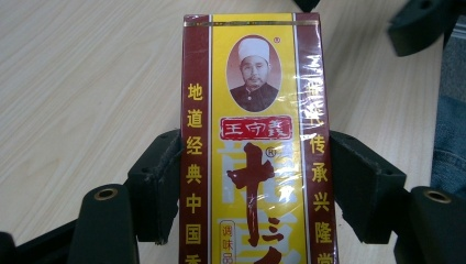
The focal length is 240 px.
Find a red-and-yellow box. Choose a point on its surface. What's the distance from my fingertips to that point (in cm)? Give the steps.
Where the fingertips would meet: at (254, 145), depth ≈ 11.2 cm
Red-and-yellow box: at (253, 136), depth ≈ 8.2 cm
Ahead = object depth − fingertip depth = 8.2 − 11.2 = -3.0 cm
Right of the fingertips ≈ -0.3 cm
Down from the fingertips ≈ -0.5 cm
Total distance = √(ahead² + right² + down²) = √((-3.0)² + (-0.3)² + (-0.5)²) = 3.1 cm
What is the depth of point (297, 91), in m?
0.084
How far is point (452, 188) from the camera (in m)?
0.222
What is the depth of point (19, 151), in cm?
18.1
